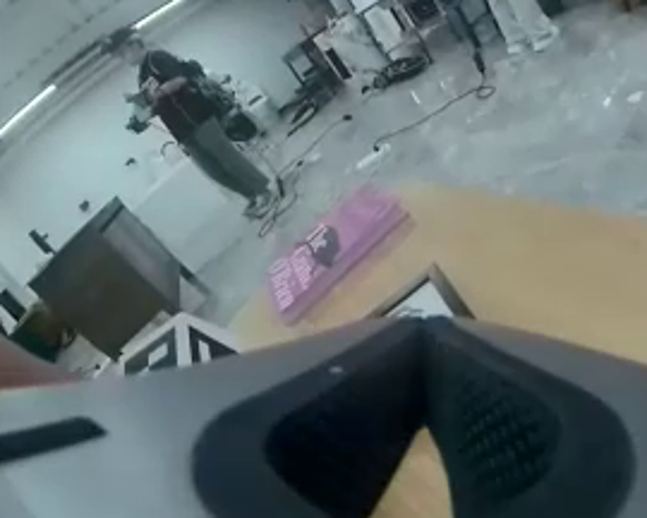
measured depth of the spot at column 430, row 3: 2.81 m.
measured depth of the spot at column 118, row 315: 1.88 m.
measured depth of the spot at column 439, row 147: 1.64 m.
